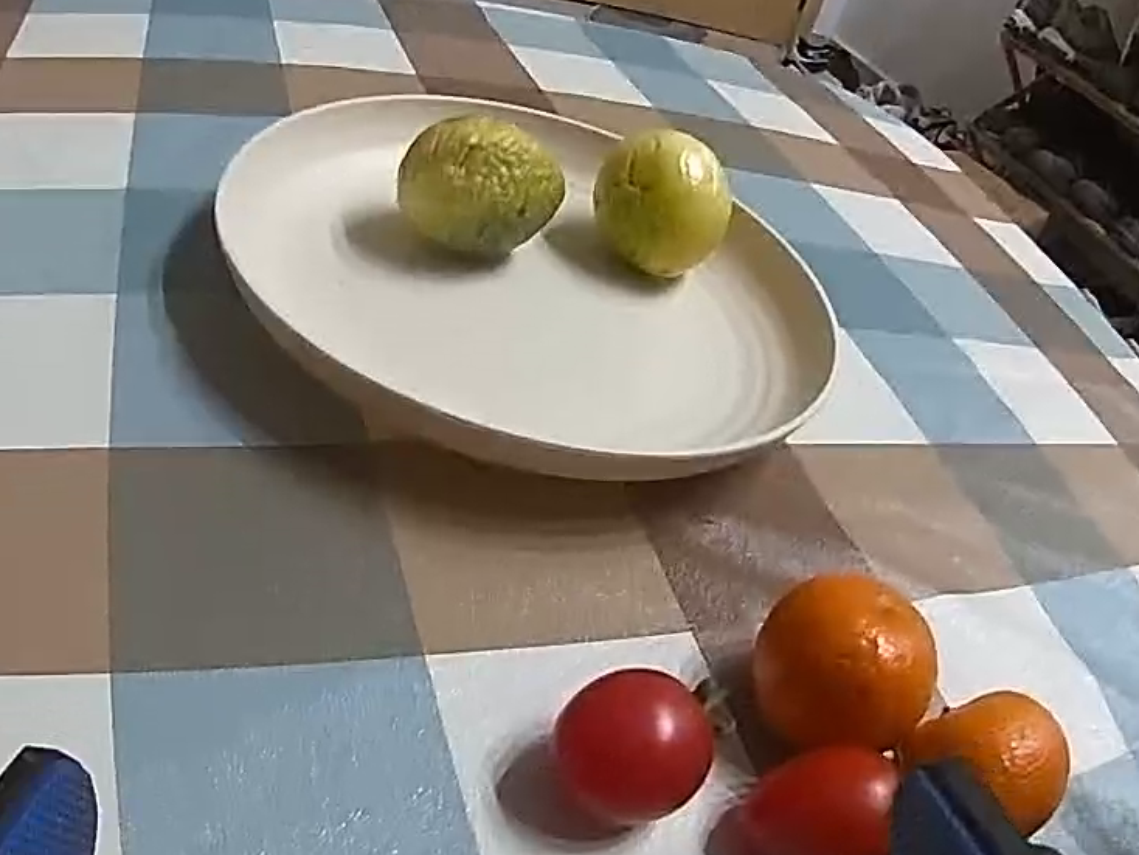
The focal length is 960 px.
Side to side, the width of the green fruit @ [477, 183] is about 4.8 cm.
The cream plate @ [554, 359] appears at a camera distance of 28.0 cm.
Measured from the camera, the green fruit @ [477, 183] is 27.6 cm away.
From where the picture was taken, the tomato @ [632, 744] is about 16.7 cm away.
